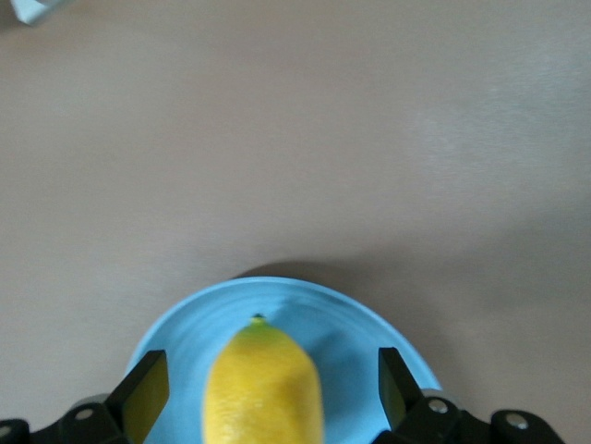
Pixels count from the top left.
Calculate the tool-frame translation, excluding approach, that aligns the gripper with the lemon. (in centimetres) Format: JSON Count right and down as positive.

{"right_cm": -0.4, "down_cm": 1.4}

